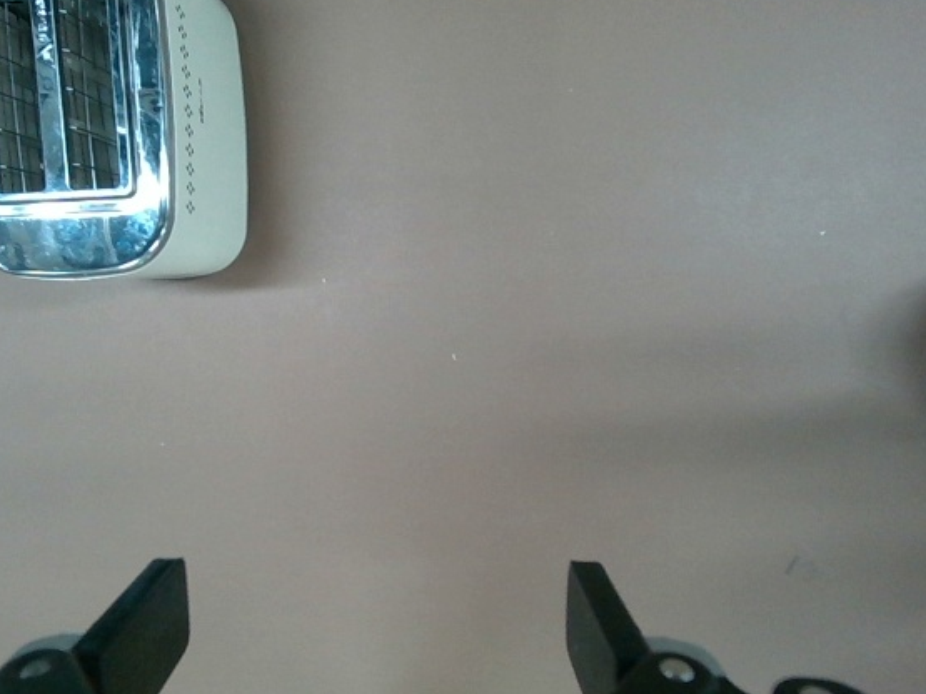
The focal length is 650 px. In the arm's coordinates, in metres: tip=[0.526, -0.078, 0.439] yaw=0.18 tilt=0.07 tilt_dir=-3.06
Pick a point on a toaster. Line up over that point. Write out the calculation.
Toaster: pixel (90, 69)
Where the gripper would land: (442, 384)
Gap right in the image ≈ -0.232 m
Gap up in the image ≈ 0.240 m
Image right, in the arm's axes = (cos(yaw), sin(yaw)) = (cos(0.18), sin(0.18)) = (0.984, 0.179)
Image up, in the arm's axes = (-sin(yaw), cos(yaw)) = (-0.179, 0.984)
Move = gap right × image right + gap up × image up = -0.232 × (0.984, 0.179) + 0.240 × (-0.179, 0.984) = (-0.271, 0.195) m
Target = tip + move = (0.526, -0.078) + (-0.271, 0.195) = (0.255, 0.117) m
Length of the move = √((-0.271)² + 0.195²) = 0.334 m
Lined up before the move (within 0.02 m)? 0.334 ≥ 0.02, so no
